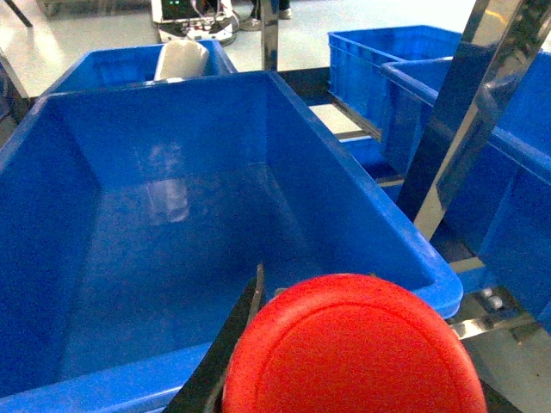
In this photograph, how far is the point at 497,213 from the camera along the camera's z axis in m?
0.409

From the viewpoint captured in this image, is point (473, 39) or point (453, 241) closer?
point (473, 39)

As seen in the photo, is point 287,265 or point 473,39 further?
point 287,265

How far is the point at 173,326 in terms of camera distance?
1.310 ft

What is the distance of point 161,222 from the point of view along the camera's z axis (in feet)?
1.769

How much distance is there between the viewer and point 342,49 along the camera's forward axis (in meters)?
0.925

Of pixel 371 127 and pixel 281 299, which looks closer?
pixel 281 299

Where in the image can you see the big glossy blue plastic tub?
[128, 111]

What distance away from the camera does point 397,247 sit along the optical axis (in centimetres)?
26.0

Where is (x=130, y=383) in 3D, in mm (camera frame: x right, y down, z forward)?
(-75, 85, 171)

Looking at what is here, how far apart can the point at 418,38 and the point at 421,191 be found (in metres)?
0.925

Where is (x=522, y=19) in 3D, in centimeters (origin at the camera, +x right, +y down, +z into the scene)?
(15.8, -12.8, 22.8)

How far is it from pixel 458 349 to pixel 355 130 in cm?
92.7

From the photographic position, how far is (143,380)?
0.565 feet

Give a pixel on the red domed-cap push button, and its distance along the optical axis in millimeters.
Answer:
[353, 345], 58 millimeters

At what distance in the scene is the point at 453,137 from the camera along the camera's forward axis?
0.292m

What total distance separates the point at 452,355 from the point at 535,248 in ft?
1.305

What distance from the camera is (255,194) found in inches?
23.09

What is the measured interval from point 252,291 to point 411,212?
319 millimetres
